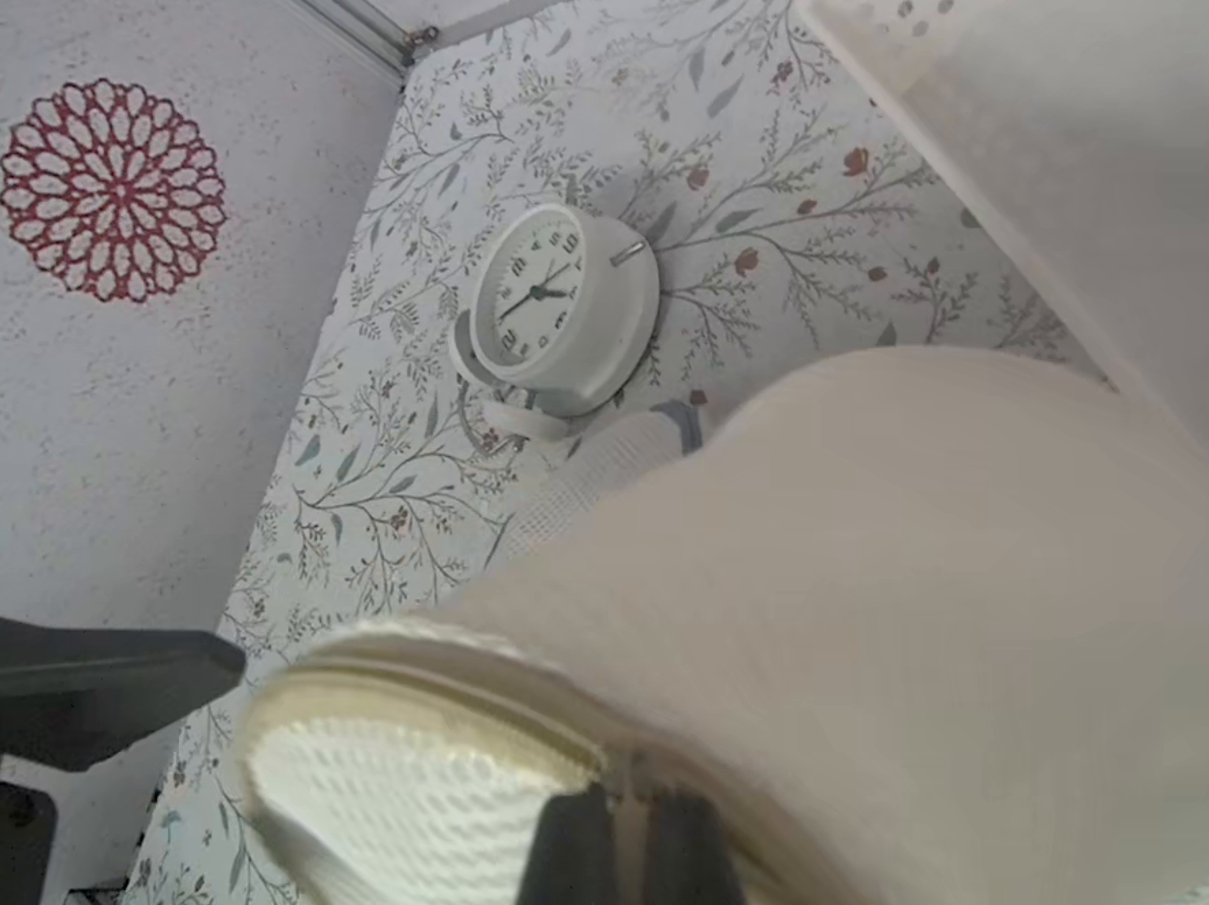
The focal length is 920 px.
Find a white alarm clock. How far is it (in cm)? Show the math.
Pixel: (551, 333)
Endpoints: (503, 427), (607, 219)
Span in pixels = √((607 - 503)² + (427 - 219)²) = 233 px
True span ≈ 12.6 cm
Depth = focal length × true span / span in pixels = 920 × 12.6 / 233 = 49.8 cm
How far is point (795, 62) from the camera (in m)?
0.530
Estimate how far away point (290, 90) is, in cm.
86.7
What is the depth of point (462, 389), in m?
0.630
